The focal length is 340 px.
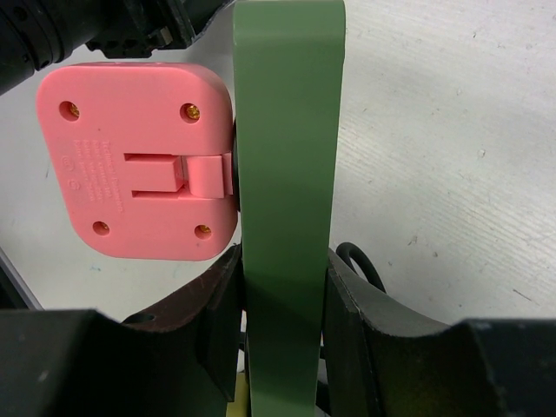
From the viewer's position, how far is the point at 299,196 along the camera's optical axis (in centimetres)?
10.3

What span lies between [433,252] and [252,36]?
6.64 inches

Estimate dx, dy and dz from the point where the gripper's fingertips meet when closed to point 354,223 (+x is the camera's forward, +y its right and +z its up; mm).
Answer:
(78, 48, 11)

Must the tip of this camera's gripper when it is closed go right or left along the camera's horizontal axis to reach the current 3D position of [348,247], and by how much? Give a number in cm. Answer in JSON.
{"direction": "right", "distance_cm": 4.3}

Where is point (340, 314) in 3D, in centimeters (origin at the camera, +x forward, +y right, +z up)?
(8.9, 1.4, -2.6)

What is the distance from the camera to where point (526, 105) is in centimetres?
19.2

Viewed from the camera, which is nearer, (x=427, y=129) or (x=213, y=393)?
(x=213, y=393)

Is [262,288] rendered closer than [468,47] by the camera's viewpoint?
Yes

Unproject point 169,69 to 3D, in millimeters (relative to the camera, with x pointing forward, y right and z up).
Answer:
(93, -32, 39)

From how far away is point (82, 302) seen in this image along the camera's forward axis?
13.32 inches

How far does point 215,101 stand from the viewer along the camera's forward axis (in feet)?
0.318

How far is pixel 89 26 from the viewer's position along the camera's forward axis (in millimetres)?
193

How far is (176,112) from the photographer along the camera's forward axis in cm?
9.7

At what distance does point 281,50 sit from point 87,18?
167mm

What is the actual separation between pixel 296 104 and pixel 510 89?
0.563ft

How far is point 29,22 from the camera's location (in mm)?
166

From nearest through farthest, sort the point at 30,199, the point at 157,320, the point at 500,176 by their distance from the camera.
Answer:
1. the point at 157,320
2. the point at 500,176
3. the point at 30,199

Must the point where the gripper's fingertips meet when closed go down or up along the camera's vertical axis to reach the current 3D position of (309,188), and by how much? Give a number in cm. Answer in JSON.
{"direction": "up", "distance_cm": 2.6}

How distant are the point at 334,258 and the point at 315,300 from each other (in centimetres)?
1.7

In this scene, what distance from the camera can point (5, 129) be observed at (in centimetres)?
44.1

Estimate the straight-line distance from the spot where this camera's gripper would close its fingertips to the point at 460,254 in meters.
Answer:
0.115

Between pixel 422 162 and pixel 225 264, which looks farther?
pixel 422 162

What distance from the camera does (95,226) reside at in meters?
0.117

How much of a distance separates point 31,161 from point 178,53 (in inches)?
9.46

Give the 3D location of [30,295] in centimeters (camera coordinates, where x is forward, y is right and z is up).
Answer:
(37.7, -28.4, -9.1)

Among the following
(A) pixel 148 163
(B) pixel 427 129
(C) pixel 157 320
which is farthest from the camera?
(B) pixel 427 129
